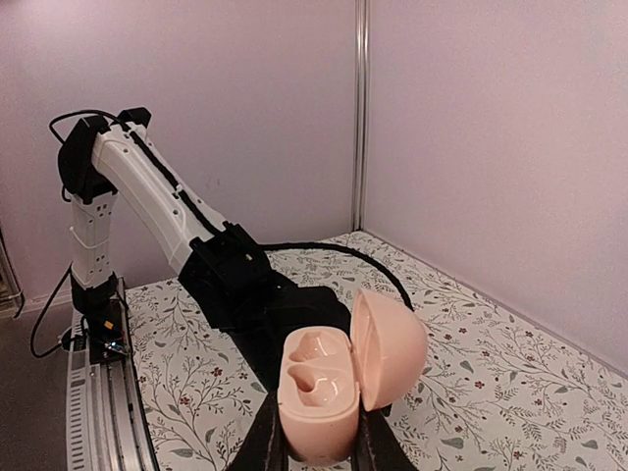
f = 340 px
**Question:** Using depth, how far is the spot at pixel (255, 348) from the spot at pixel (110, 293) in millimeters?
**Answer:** 383 mm

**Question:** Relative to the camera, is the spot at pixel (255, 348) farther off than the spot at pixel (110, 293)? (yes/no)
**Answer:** no

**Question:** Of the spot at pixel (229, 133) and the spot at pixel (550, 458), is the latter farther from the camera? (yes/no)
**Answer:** no

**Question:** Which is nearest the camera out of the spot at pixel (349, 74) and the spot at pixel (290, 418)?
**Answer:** the spot at pixel (290, 418)

